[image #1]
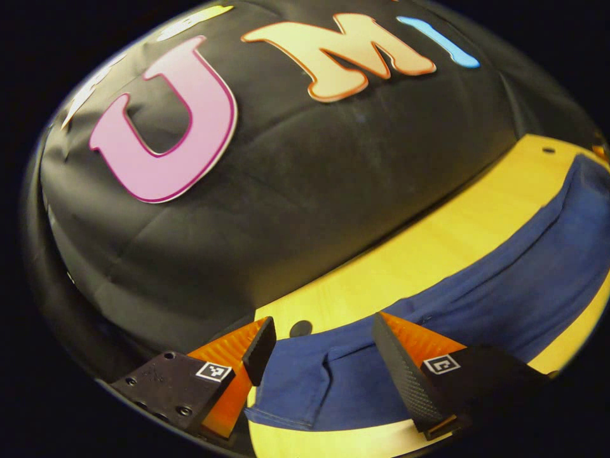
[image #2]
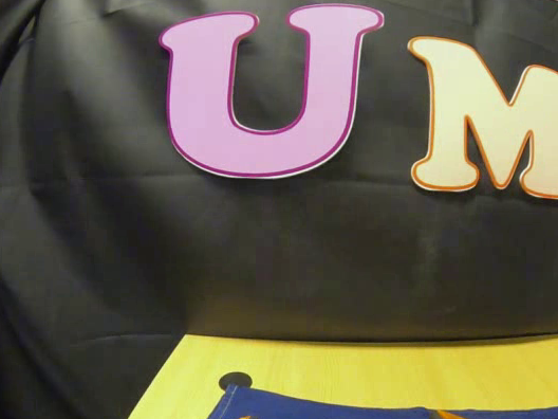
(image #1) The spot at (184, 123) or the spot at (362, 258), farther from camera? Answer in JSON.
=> {"value": "spot at (362, 258)"}
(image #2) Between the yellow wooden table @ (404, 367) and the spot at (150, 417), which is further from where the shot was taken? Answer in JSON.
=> {"value": "yellow wooden table @ (404, 367)"}
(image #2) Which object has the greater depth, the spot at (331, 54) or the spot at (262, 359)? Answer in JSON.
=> {"value": "spot at (262, 359)"}
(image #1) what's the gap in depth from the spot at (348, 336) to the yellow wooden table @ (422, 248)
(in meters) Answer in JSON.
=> {"value_m": 0.076}
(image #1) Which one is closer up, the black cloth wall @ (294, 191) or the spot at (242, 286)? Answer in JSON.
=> {"value": "black cloth wall @ (294, 191)"}
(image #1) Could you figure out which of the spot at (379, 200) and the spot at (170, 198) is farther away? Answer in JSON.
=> {"value": "spot at (379, 200)"}
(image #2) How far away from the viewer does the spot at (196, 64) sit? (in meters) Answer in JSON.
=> {"value_m": 0.456}
